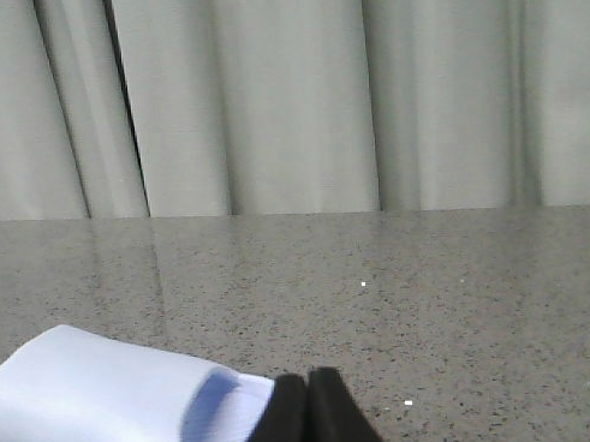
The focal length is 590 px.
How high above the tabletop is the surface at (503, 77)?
13.0 centimeters

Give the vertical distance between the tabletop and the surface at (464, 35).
17.1 centimeters

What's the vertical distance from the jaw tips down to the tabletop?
10.3 centimeters

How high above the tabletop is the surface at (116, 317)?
0.0 centimeters

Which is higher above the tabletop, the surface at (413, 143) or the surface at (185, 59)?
the surface at (185, 59)

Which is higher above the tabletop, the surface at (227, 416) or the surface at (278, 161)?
the surface at (278, 161)

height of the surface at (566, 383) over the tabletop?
0.0 centimeters

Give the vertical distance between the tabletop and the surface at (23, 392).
5.6 centimeters

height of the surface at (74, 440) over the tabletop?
4.3 centimeters

